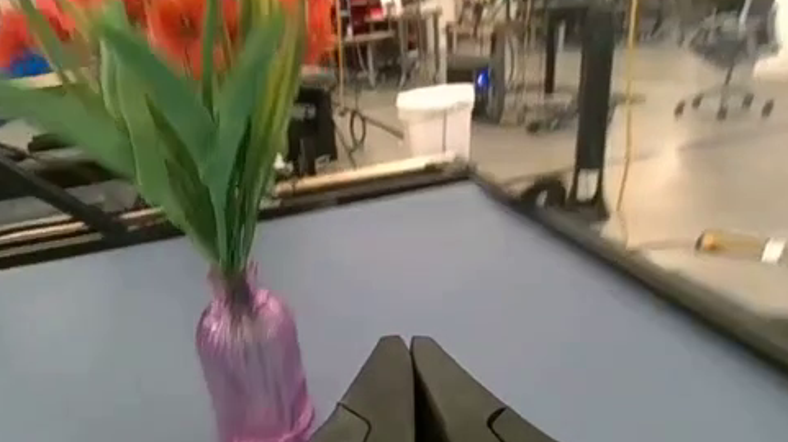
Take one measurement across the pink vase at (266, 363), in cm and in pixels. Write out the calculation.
Physical size: about 5.7 cm
Edges: (206, 376), (300, 356)
Apparent size = sqrt((300 - 206)^2 + (376 - 356)^2) = 96 px
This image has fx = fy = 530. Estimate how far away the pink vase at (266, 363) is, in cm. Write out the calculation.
Distance = focal length * physical size / apparent size = 530 * 5.7 / 96 = 31.5 cm
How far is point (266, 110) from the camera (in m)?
0.261
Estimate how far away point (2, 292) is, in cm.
61.9
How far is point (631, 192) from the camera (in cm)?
296.2
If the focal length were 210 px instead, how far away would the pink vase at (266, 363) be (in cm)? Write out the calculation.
Distance = focal length * physical size / apparent size = 210 * 5.7 / 96 = 12.5 cm
